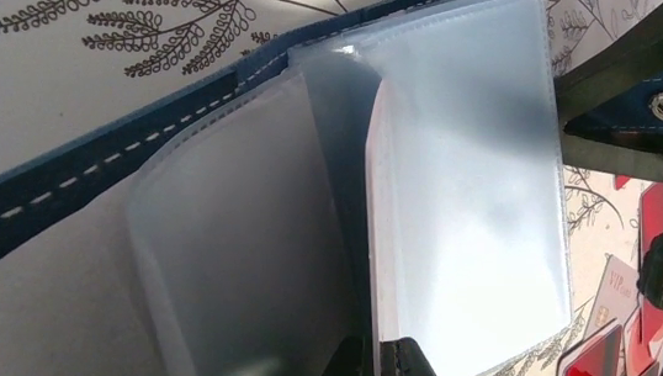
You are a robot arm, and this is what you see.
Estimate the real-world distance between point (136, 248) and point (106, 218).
0.6 cm
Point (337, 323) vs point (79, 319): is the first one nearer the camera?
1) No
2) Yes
1) No
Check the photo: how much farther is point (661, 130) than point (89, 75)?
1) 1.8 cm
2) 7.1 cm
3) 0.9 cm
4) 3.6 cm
2) 7.1 cm
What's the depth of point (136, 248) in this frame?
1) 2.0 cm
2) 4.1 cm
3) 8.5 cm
3) 8.5 cm
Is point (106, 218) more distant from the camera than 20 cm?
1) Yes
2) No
2) No
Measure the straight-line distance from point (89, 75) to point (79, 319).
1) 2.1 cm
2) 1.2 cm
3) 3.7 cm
3) 3.7 cm
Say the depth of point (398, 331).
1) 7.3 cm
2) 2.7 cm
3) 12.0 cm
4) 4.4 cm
3) 12.0 cm
